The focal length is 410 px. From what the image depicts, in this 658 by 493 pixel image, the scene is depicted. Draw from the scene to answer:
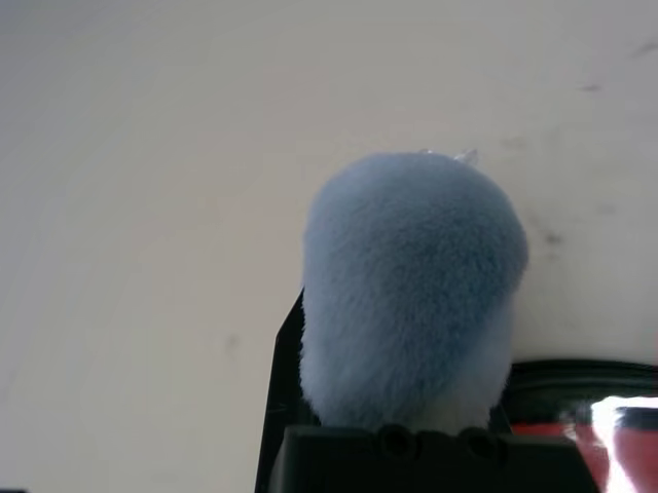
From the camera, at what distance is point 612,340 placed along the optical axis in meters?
0.143

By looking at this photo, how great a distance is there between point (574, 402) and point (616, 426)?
1.3cm

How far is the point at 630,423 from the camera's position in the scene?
0.428 ft

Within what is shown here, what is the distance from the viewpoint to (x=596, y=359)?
14.3 cm

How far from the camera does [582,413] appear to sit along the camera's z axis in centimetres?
13.7

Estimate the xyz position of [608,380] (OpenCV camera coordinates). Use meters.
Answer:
(0.095, 0.045, 0.137)

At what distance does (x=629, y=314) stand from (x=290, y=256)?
0.489 ft

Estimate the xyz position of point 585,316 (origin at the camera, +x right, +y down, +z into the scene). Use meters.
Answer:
(0.095, 0.025, 0.149)

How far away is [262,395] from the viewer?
198 millimetres

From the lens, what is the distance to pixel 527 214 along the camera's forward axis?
17.1 cm

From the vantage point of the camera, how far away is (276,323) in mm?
208

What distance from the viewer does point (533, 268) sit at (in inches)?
6.41

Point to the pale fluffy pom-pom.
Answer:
(411, 298)
